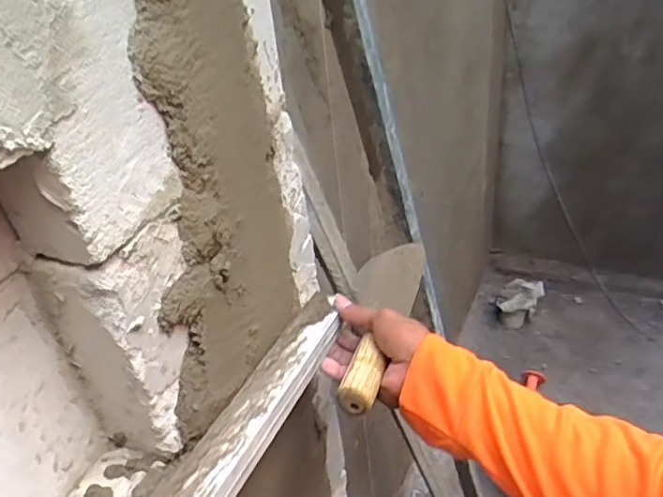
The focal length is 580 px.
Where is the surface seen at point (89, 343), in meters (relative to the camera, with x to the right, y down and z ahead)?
(-0.171, 0.067, 0.413)

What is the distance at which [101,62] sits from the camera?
339mm

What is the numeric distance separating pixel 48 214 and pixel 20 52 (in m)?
0.096

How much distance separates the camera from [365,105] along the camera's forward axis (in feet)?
2.314

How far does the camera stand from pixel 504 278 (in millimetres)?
2378

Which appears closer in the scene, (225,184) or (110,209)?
(110,209)

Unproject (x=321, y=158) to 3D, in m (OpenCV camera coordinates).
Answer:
(-0.015, -0.137, 0.871)

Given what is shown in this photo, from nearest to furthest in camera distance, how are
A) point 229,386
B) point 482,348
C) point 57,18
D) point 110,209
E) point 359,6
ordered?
point 57,18 → point 110,209 → point 229,386 → point 359,6 → point 482,348

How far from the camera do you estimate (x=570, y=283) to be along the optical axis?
225.2 centimetres

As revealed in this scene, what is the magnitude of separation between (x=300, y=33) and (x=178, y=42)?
0.362 meters

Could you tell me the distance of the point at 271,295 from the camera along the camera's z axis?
0.564 meters

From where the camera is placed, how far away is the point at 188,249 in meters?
0.440

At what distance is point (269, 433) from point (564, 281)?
202.4cm

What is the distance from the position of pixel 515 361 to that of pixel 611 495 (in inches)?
64.25

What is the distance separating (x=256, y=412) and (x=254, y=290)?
108 mm

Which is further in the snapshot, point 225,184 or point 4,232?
point 225,184

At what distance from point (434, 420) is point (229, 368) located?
0.606 feet

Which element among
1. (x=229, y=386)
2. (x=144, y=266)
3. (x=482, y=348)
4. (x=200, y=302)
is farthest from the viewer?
(x=482, y=348)

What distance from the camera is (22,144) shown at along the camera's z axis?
0.300 metres

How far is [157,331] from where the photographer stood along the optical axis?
1.381 ft

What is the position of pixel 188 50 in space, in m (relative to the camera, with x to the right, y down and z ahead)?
(-0.097, -0.135, 0.394)

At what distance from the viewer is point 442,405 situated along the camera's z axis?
48.9 cm

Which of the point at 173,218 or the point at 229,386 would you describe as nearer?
the point at 173,218
